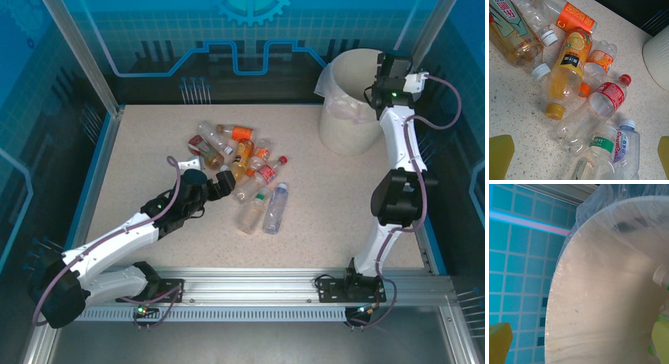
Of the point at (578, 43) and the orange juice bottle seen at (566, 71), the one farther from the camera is the point at (578, 43).
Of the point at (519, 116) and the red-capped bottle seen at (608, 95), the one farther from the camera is the red-capped bottle seen at (608, 95).
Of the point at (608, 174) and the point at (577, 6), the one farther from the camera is the point at (577, 6).
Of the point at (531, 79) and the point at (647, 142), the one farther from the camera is the point at (647, 142).
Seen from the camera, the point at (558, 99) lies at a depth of 0.241 m.
